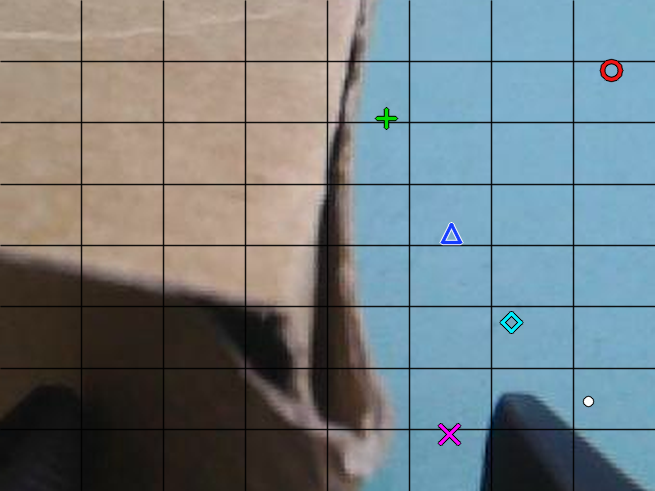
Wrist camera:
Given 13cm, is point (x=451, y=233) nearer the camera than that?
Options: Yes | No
No
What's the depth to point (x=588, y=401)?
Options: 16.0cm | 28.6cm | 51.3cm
28.6cm
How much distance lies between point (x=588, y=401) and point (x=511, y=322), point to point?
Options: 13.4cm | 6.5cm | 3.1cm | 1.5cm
3.1cm
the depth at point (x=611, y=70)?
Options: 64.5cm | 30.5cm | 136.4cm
30.5cm
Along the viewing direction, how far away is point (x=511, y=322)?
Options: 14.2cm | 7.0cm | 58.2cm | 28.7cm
28.7cm
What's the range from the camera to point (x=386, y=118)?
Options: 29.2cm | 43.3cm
29.2cm
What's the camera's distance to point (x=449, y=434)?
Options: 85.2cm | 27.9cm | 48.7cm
27.9cm
